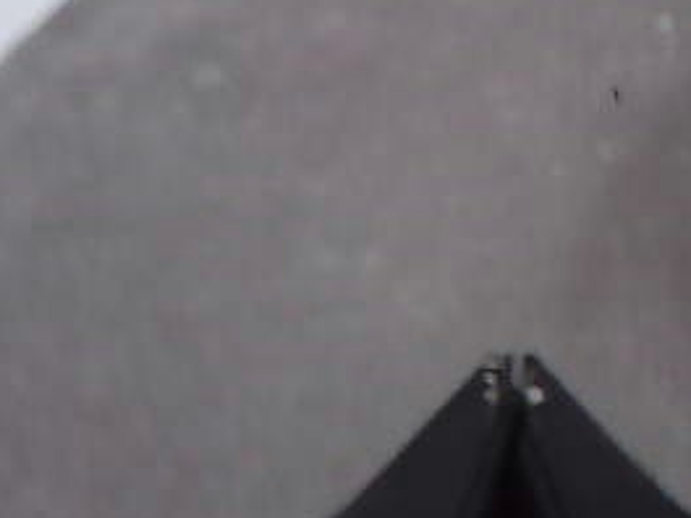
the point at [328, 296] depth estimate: 42.8 centimetres
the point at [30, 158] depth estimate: 57.1 centimetres
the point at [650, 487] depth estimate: 9.6 centimetres
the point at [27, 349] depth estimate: 43.3 centimetres
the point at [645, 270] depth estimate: 40.7 centimetres
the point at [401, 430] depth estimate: 36.0 centimetres
